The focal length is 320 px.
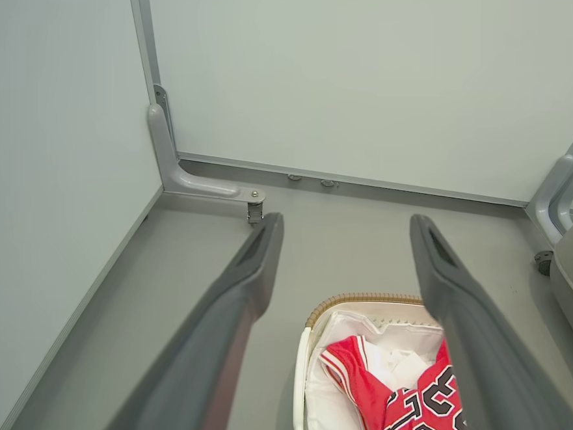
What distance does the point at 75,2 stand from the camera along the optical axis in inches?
15.28

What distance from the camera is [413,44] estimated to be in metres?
0.576

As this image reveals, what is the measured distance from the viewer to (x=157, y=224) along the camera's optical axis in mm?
743

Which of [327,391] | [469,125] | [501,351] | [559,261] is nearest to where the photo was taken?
[501,351]

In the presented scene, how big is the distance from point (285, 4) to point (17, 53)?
415mm

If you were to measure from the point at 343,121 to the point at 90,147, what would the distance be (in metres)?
0.470

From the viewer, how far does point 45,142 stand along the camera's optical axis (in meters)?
0.387

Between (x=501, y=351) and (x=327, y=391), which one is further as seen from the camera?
(x=327, y=391)

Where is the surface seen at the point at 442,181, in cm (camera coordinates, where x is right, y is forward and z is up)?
(40.1, 76.4, 8.7)

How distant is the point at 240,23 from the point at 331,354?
1.956 ft

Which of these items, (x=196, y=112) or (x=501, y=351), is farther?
(x=196, y=112)

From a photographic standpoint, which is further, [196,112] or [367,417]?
[196,112]

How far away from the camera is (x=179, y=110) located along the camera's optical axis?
0.729m

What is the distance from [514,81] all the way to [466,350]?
75.4 cm

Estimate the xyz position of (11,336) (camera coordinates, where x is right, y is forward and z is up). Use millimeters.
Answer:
(-299, 381, -133)

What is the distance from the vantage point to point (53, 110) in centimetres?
38.9

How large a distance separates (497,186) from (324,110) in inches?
19.66

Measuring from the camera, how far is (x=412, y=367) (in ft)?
1.533

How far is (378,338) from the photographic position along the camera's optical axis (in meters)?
0.477

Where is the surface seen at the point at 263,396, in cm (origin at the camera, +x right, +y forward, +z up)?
(-3.3, 49.1, -27.4)

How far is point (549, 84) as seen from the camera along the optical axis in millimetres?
579

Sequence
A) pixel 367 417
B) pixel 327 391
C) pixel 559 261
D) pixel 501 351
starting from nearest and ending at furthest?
pixel 501 351 → pixel 367 417 → pixel 327 391 → pixel 559 261

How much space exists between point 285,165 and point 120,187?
364 millimetres
